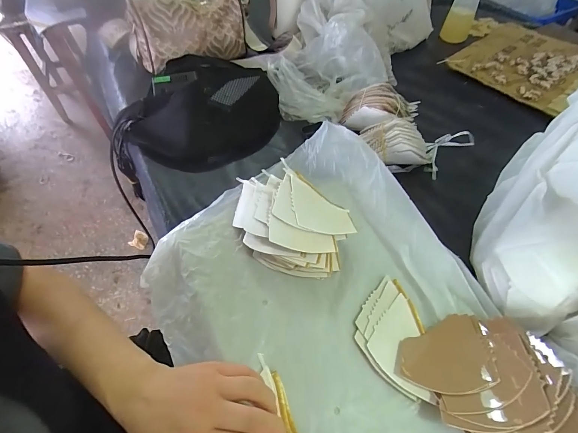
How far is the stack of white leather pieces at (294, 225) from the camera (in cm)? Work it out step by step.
Edges: (238, 180), (339, 260)
Real size ~ 16.2 cm
Size in pixels = sqrt((339 - 238)**2 + (260 - 180)**2) = 129 px
Focal length ~ 300 px
Depth = focal length * real size / size in pixels = 300 * 16.2 / 129 = 37.7 cm
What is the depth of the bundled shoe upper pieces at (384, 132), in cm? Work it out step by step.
Edges: (355, 94), (430, 162)
Real size ~ 17.4 cm
Size in pixels = sqrt((430 - 355)**2 + (162 - 94)**2) = 101 px
Depth = focal length * real size / size in pixels = 300 * 17.4 / 101 = 51.7 cm
